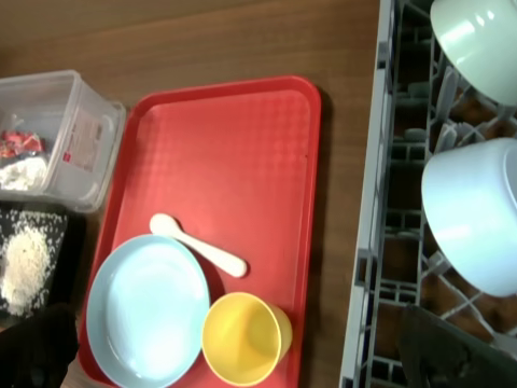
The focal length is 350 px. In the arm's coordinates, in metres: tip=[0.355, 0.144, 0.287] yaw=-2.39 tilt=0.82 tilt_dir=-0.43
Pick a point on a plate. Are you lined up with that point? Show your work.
Plate: at (149, 298)
Where the gripper would land, going straight down: (345, 313)
Offset right in the image ≈ -0.243 m
Offset up in the image ≈ 0.017 m
Image right, in the arm's axes = (cos(yaw), sin(yaw)) = (cos(-2.39), sin(-2.39)) = (-0.731, -0.683)
Image up, in the arm's axes = (-sin(yaw), cos(yaw)) = (0.683, -0.731)
Move = offset right × image right + offset up × image up = -0.243 × (-0.731, -0.683) + 0.017 × (0.683, -0.731) = (0.189, 0.154) m
Goal = tip + move = (0.355, 0.144) + (0.189, 0.154) = (0.544, 0.298) m
Length of the move = √(0.189² + 0.154²) = 0.244 m
Lined up (within 0.02 m)? 0.244 ≥ 0.02, so no
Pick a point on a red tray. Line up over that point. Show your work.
Red tray: at (219, 156)
Where the gripper would land, going straight down: (345, 313)
Offset right in the image ≈ -0.147 m
Offset up in the image ≈ 0.197 m
Image right, in the arm's axes = (cos(yaw), sin(yaw)) = (cos(-2.39), sin(-2.39)) = (-0.731, -0.683)
Image up, in the arm's axes = (-sin(yaw), cos(yaw)) = (0.683, -0.731)
Move = offset right × image right + offset up × image up = -0.147 × (-0.731, -0.683) + 0.197 × (0.683, -0.731) = (0.242, -0.044) m
Goal = tip + move = (0.355, 0.144) + (0.242, -0.044) = (0.597, 0.100) m
Length of the move = √(0.242² + (-0.044)²) = 0.246 m
Lined up already (within 0.02 m)? 0.246 ≥ 0.02, so no
